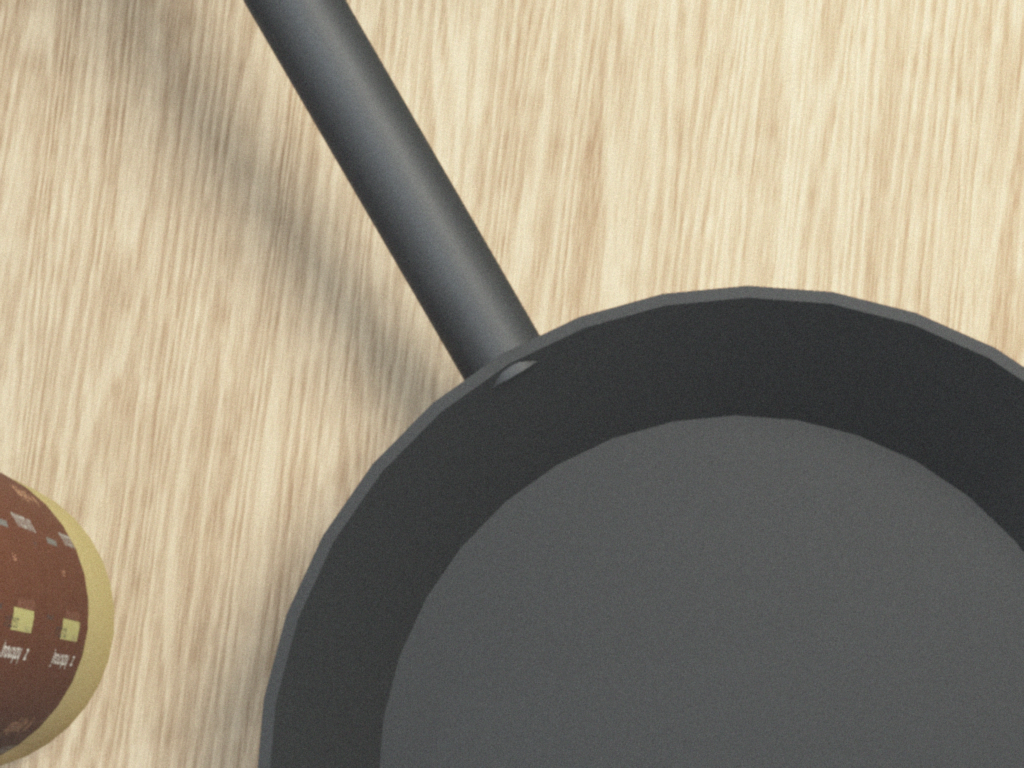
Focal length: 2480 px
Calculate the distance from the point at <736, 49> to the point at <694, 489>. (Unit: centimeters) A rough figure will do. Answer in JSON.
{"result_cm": 12}
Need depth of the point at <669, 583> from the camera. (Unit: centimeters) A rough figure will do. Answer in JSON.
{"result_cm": 64}
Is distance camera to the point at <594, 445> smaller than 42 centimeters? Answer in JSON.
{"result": false}
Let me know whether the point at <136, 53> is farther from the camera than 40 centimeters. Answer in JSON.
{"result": true}
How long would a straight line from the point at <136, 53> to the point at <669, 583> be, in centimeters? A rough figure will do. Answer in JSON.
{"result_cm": 20}
